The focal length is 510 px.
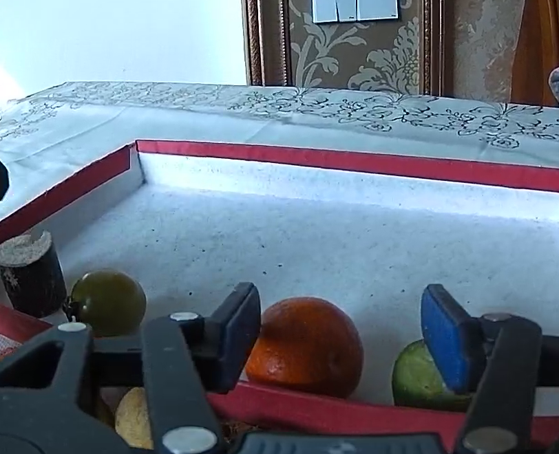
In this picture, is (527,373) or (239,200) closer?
(527,373)

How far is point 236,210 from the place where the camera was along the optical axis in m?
0.334

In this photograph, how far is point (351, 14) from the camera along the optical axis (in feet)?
2.930

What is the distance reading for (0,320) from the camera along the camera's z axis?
0.213 meters

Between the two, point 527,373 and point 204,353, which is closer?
point 527,373

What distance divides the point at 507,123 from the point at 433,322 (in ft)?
1.347

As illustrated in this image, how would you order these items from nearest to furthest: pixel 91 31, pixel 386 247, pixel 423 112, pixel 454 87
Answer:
pixel 386 247
pixel 423 112
pixel 91 31
pixel 454 87

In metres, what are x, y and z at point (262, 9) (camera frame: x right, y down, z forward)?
(-0.036, -0.381, 0.847)

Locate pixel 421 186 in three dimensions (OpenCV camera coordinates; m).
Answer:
(0.086, -0.024, 0.304)

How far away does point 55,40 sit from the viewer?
84.9 centimetres

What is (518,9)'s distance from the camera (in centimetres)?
103.4

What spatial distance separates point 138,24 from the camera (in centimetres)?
86.6

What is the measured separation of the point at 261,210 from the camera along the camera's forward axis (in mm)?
330

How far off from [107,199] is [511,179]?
0.268 metres

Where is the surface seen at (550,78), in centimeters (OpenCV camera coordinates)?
(56.3, -30.3, 93.2)

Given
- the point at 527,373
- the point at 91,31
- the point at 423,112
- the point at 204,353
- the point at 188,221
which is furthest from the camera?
the point at 91,31

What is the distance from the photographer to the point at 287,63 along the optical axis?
908 millimetres

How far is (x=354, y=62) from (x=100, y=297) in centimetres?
83.4

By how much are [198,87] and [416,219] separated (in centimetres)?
45.7

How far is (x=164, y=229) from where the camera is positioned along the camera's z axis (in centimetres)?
32.0

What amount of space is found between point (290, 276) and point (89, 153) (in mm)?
291

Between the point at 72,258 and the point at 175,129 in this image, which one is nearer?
the point at 72,258

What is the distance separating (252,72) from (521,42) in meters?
0.632
